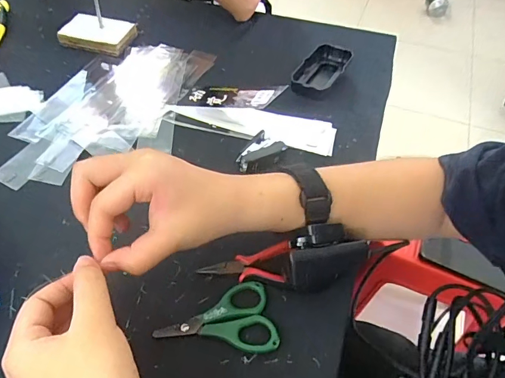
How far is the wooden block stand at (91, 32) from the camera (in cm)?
60.8
